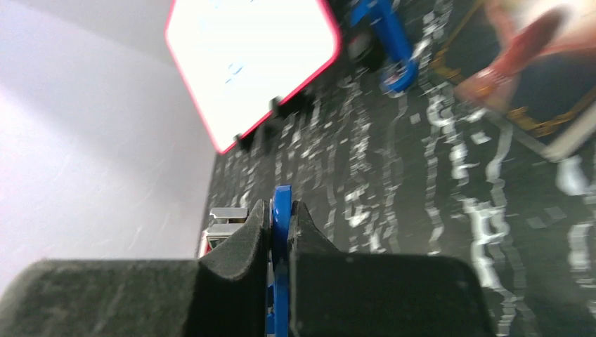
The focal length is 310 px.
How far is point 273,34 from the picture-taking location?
1.334 ft

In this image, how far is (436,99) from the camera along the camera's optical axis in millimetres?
276

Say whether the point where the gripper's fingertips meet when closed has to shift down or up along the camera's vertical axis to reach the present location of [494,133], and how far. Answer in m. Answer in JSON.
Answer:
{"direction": "up", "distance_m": 0.046}

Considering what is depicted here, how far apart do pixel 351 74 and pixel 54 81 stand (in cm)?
69.9

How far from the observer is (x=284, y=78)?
1.383 ft

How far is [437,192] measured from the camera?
0.829 feet

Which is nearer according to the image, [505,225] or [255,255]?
[255,255]

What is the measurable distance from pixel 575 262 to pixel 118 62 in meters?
0.921

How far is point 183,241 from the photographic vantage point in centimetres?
80.0

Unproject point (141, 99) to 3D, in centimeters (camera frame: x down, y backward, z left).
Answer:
(-18.9, -78.9, 40.9)

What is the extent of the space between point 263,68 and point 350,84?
13.7 cm

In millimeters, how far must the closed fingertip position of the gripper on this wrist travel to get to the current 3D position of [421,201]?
161

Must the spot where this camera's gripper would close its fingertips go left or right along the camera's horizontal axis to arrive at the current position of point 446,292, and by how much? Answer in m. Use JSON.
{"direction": "right", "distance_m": 0.023}

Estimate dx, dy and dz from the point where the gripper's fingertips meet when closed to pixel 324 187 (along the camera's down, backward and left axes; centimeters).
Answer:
(0.2, -23.8, -4.0)

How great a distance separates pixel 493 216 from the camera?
21.2cm

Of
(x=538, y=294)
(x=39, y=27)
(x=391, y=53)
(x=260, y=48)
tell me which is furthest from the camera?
(x=39, y=27)

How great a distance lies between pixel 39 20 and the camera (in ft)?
2.265

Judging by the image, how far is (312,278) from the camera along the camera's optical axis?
3.2 centimetres

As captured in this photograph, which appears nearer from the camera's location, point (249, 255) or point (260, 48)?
point (249, 255)

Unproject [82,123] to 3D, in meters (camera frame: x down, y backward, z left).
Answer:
(-0.112, -0.711, 0.509)

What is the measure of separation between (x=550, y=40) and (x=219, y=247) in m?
0.243

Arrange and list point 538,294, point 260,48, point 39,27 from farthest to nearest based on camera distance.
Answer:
point 39,27
point 260,48
point 538,294

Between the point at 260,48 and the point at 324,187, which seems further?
the point at 260,48

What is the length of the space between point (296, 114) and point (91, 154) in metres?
0.532

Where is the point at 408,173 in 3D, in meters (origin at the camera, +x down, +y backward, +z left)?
(0.001, -0.282, -0.102)

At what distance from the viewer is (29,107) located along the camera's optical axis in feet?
2.165

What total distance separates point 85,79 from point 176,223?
0.413m
